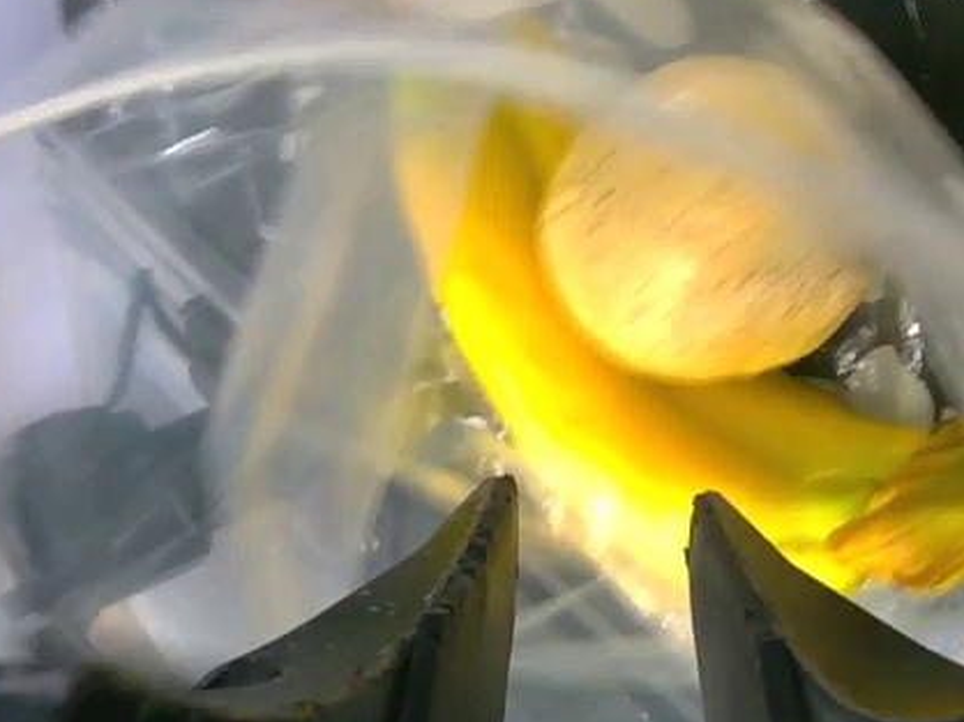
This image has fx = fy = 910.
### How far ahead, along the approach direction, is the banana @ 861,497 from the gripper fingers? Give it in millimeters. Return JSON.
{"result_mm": 40}

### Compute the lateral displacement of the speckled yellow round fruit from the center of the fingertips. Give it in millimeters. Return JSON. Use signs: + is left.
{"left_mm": -20}

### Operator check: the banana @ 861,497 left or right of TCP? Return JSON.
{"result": "right"}

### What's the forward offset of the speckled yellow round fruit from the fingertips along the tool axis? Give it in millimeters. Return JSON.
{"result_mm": 69}

